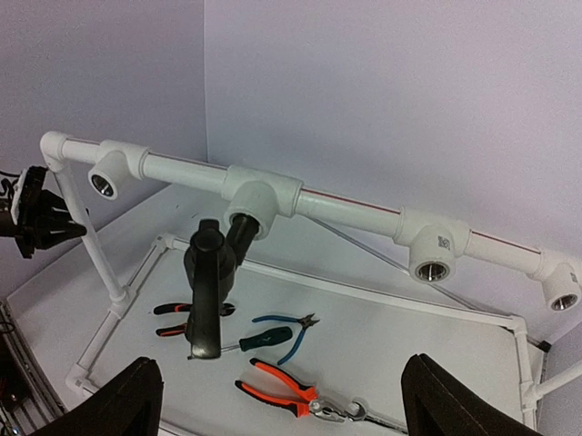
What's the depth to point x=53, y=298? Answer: The depth is 55.0 centimetres.
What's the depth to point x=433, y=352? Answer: The depth is 55.4 centimetres.
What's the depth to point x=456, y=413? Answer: The depth is 6.0 centimetres.
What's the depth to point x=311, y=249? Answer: The depth is 74.0 centimetres.
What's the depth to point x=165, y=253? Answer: The depth is 68.5 centimetres.
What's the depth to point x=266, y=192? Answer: The depth is 24.7 centimetres.
